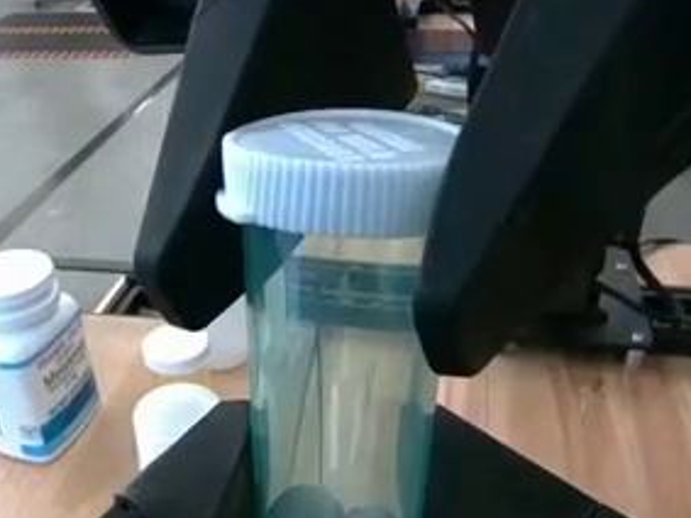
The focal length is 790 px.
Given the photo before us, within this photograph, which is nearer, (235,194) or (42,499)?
(235,194)

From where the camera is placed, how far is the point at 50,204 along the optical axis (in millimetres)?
2794

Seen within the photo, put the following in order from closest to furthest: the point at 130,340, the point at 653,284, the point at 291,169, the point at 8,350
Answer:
the point at 291,169 < the point at 8,350 < the point at 130,340 < the point at 653,284

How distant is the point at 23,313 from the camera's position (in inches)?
12.16

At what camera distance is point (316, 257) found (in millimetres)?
80

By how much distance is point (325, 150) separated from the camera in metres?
0.079

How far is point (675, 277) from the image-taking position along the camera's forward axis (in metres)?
0.711

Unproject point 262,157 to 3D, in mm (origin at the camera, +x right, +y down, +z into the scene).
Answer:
(-8, -10, 76)

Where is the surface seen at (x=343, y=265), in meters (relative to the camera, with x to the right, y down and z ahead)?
(0.000, 0.001, 0.080)

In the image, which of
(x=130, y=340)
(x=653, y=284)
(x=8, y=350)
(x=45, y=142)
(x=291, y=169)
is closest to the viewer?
(x=291, y=169)

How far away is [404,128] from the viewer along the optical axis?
9.1cm

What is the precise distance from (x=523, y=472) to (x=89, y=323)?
14.60 inches

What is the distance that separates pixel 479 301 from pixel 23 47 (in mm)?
5039

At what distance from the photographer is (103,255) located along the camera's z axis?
8.059 ft

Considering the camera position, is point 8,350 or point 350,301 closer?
point 350,301

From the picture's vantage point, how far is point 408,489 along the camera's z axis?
0.092 meters

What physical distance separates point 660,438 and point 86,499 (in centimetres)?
40.6

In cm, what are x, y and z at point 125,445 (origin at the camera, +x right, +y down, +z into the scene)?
(-9.8, 8.3, 34.1)

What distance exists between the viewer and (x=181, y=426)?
270 mm

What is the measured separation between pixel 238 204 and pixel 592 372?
0.588m

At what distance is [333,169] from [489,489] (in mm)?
35

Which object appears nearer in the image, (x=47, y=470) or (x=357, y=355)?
(x=357, y=355)
